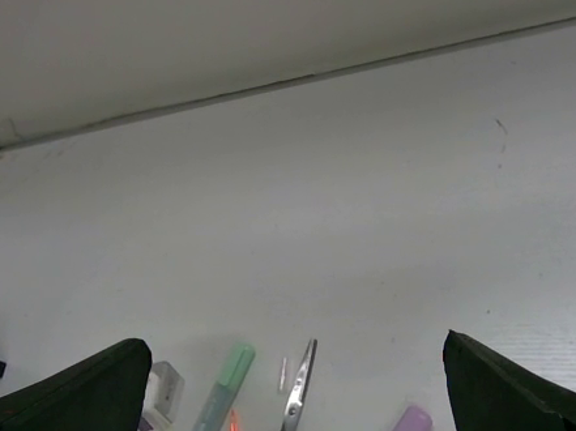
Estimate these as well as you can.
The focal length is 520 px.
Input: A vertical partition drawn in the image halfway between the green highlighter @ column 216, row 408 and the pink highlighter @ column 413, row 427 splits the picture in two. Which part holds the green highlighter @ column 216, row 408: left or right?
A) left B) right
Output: A
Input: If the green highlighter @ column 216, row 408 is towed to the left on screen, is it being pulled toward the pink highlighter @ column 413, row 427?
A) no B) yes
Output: A
